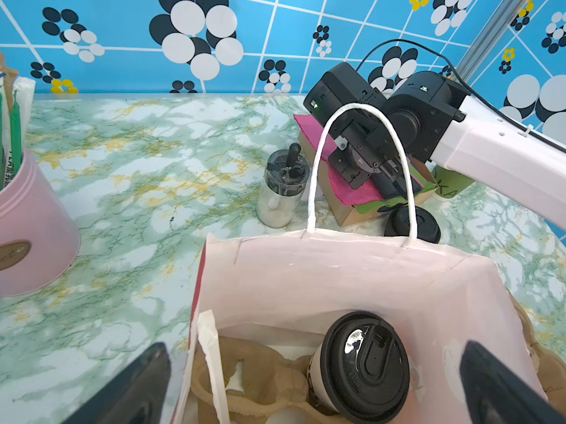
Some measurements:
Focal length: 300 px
(1) Compared with the takeout coffee, which side is the cardboard carrier on in the image, left or right?
Solution: left
(2) Hey, quick question: would the takeout coffee be narrow enough for the gripper if the fingers open to 1 inch? (Y/N)
Solution: N
